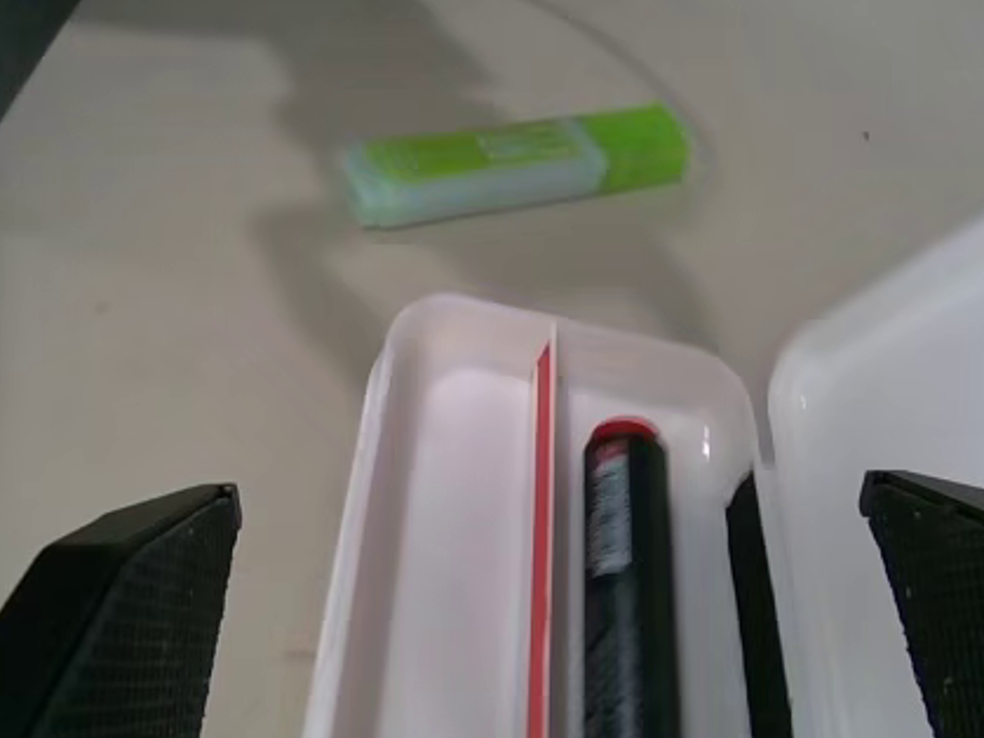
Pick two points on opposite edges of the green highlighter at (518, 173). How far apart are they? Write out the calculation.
True span: about 2.4 cm
Edges: (512, 124), (523, 206)
Span in the image = sqrt((523 - 512)^2 + (206 - 124)^2) = 83 px
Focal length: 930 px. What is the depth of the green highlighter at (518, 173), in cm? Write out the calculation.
Depth = focal length * true span / span in the image = 930 * 2.4 / 83 = 26.9 cm
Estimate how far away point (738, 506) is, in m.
0.205
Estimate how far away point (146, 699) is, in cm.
7.5
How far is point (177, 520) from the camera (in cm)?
8.6
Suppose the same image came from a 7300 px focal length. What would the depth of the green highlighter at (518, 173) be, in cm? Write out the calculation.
Depth = focal length * true span / span in the image = 7300 * 2.4 / 83 = 211.1 cm
